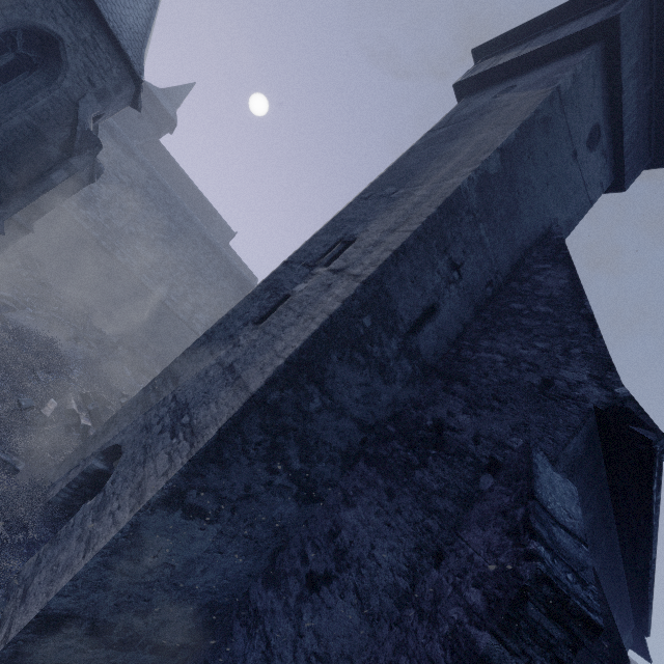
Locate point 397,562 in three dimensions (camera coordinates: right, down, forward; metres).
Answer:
(0.87, 3.03, 4.36)

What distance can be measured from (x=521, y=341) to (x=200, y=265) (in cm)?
2489

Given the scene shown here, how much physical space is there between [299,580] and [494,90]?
11.2 meters

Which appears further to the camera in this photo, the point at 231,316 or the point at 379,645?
the point at 231,316

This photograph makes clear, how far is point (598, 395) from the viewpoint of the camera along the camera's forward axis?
4.46m

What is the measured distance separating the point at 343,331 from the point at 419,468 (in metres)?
2.41

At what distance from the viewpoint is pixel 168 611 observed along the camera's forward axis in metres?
4.58

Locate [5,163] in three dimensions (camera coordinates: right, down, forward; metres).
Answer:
(-7.74, -4.00, 7.88)

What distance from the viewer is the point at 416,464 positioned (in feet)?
17.0

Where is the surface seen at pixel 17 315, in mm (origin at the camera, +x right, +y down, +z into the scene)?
(-10285, -525, 10844)

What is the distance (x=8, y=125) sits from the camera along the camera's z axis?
7.69m

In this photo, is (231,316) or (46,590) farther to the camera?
(231,316)

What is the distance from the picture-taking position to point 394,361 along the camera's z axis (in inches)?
226

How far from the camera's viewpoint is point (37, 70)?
7758 millimetres

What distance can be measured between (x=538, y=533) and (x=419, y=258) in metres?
3.92

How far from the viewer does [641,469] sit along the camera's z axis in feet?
14.6

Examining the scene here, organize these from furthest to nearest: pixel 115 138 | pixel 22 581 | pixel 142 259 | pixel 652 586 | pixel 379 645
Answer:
pixel 115 138, pixel 142 259, pixel 652 586, pixel 22 581, pixel 379 645

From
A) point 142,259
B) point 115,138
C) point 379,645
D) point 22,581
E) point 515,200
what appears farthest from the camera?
point 115,138

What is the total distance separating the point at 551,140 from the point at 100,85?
10.7 metres

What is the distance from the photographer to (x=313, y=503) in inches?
218

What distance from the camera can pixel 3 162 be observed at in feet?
25.8

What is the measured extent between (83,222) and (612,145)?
77.3 ft
